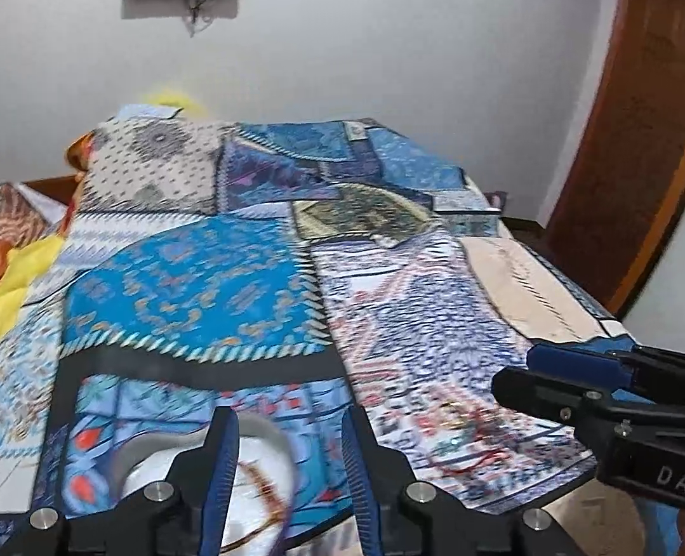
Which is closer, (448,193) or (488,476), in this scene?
(488,476)

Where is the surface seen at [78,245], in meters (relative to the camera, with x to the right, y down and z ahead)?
(-0.369, -0.056, 0.461)

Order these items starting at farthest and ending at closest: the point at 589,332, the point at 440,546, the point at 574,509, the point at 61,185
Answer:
1. the point at 61,185
2. the point at 589,332
3. the point at 574,509
4. the point at 440,546

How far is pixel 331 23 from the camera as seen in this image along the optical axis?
1.270 m

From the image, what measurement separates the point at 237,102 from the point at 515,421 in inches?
57.39

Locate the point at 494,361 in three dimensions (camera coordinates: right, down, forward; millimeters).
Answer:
(113, 58, 267)

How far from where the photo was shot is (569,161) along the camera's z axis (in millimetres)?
1963

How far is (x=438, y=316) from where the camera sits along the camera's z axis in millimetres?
294

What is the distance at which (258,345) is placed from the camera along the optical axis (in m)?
0.295

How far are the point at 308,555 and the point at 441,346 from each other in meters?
0.165

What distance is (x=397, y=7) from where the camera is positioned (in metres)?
1.291

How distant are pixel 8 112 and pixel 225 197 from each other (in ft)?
4.071

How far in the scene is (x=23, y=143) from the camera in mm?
1083

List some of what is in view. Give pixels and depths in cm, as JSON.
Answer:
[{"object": "blue patchwork-print blanket", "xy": [189, 286], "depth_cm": 32.5}, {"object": "white wall", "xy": [354, 39], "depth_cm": 133.5}]

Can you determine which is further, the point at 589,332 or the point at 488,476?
the point at 589,332

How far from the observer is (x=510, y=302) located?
15.01 inches

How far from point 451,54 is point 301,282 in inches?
62.83

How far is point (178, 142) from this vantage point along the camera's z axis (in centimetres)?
58.4
